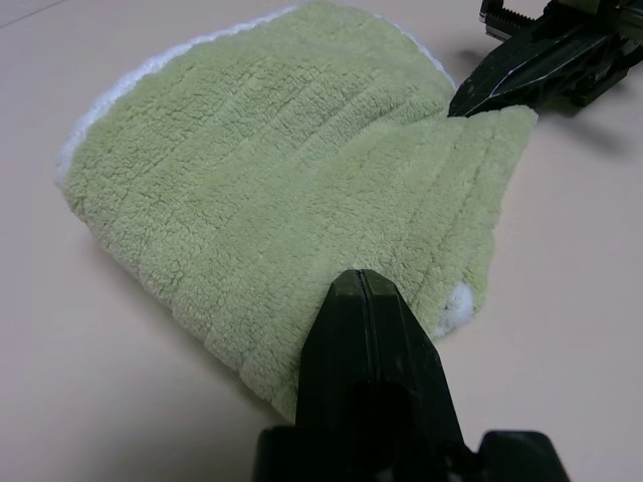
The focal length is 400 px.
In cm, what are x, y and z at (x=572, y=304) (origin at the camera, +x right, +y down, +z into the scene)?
(9.4, 2.3, 14.8)

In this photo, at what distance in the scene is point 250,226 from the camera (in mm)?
165

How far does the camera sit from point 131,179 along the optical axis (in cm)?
16.4

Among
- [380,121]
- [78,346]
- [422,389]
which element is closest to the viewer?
[422,389]

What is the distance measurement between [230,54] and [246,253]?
93 millimetres

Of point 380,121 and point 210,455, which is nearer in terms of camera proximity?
point 210,455

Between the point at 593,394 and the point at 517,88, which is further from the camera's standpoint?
the point at 517,88

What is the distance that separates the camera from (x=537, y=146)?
204 millimetres

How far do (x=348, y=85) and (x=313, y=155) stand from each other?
40 mm

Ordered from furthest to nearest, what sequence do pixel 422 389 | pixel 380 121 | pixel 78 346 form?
pixel 380 121 > pixel 78 346 > pixel 422 389

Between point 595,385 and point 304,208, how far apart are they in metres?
0.12

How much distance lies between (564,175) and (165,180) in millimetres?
184

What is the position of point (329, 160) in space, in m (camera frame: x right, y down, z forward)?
(0.004, -0.040, 0.191)

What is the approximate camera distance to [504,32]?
22.4cm

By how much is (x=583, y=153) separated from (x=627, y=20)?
58 millimetres

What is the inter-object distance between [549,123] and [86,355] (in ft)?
0.80

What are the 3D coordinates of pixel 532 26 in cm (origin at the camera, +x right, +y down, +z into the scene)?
(10.7, -10.9, 19.8)

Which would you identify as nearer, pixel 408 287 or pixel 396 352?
pixel 396 352

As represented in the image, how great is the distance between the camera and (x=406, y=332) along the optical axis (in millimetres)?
113

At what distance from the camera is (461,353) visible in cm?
13.7

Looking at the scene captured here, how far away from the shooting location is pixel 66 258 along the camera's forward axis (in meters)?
0.16

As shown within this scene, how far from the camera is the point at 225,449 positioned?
0.12 meters

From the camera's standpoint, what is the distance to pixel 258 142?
0.18 metres
